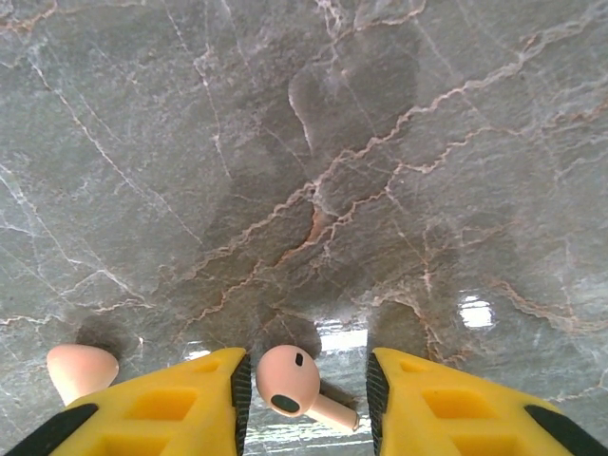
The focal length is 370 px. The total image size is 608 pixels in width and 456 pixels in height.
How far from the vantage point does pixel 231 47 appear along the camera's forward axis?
0.232 feet

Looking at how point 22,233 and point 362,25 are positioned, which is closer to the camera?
point 362,25

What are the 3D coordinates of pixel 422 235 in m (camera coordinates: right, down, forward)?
(0.025, 0.002, 0.081)

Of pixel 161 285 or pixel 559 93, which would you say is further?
pixel 161 285

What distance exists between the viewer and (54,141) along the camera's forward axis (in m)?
0.08

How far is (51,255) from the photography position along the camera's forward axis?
0.293 ft

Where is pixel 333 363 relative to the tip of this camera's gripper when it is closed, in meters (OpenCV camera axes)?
(0.006, 0.000, 0.001)

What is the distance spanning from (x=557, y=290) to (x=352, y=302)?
4.6 cm

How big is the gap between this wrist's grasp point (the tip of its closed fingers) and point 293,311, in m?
0.01

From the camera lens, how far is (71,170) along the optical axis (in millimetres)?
81

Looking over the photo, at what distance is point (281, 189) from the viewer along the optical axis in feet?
0.26

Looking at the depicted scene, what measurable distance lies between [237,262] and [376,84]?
0.05 metres

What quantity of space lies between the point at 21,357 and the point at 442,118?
0.404ft

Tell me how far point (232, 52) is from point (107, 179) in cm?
3.9

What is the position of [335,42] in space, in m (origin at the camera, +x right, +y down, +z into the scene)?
(0.005, -0.034, 0.069)

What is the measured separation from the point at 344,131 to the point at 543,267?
5.3cm

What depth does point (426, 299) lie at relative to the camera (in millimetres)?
86

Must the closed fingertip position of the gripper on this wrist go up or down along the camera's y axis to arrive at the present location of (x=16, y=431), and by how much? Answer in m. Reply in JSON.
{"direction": "down", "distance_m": 0.027}

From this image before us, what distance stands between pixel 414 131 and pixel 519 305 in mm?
47

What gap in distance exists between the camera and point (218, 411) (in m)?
0.07

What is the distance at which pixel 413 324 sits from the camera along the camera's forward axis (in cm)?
8.8

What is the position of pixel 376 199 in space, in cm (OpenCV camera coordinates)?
(1.5, -0.5, 7.9)

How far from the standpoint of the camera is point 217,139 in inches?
3.02

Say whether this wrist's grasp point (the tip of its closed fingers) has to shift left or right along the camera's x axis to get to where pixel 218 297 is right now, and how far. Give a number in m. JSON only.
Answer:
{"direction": "left", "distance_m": 0.022}
